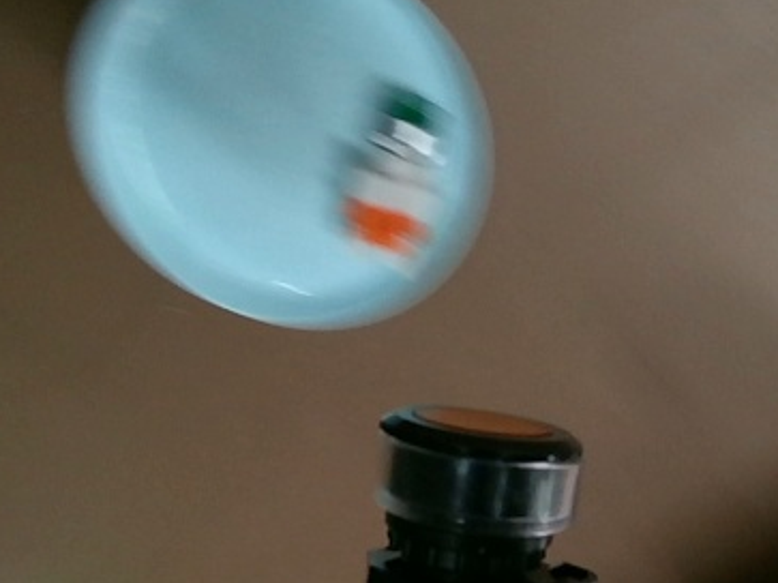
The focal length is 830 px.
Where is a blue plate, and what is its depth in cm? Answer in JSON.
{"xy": [241, 56], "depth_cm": 37.5}
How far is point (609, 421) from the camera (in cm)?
47.3
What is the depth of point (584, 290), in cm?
43.4
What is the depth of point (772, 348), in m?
0.45
